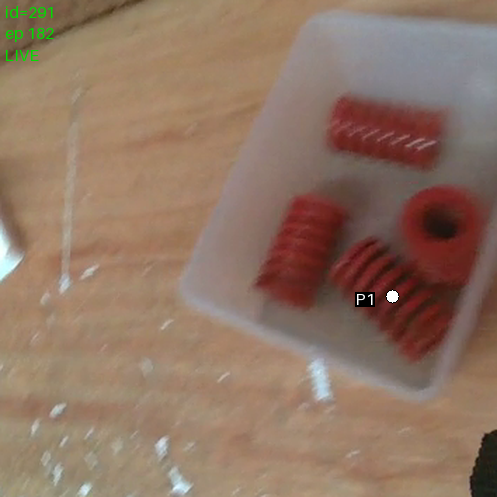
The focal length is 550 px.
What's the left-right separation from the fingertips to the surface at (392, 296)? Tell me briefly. 7.3 centimeters right to line up with the surface at (392, 296).
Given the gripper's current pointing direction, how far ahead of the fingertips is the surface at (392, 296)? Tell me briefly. Roughly 13.1 centimeters.
